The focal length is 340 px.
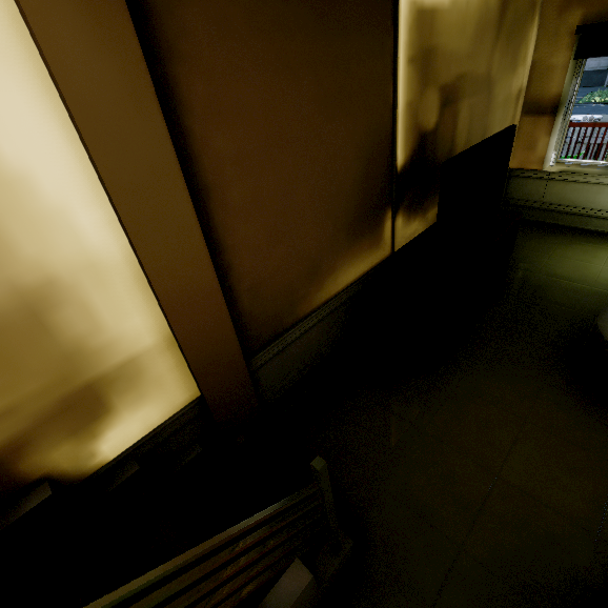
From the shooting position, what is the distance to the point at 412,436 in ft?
7.62

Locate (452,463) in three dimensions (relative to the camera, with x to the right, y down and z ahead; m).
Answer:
(0.96, 1.02, 2.13)

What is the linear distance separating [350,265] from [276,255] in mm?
798

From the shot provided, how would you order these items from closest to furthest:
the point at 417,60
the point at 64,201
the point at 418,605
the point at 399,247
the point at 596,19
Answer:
the point at 64,201
the point at 418,605
the point at 417,60
the point at 399,247
the point at 596,19

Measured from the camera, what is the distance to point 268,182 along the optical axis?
182 cm

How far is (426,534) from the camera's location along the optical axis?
1845mm

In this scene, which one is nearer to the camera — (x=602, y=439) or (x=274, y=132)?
(x=274, y=132)

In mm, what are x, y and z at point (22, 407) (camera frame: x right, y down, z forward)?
(-1100, 404, 1358)

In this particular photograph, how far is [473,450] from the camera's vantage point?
2179 millimetres

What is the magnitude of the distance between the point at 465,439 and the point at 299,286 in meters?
1.53

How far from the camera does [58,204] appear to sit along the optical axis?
1218 mm

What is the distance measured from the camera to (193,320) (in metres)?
1.71

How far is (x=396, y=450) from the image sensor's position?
7.41 ft

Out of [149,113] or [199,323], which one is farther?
[199,323]

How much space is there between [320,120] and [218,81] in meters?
0.66

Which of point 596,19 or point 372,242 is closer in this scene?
point 372,242

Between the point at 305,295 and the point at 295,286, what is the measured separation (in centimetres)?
14

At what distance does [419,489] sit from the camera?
6.68ft

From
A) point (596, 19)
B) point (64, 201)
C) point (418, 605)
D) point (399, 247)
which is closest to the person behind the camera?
point (64, 201)

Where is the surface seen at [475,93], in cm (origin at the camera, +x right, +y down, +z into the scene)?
(164, -201, 314)

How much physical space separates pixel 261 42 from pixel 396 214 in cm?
169

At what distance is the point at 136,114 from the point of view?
125cm

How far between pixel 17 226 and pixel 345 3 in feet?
6.21
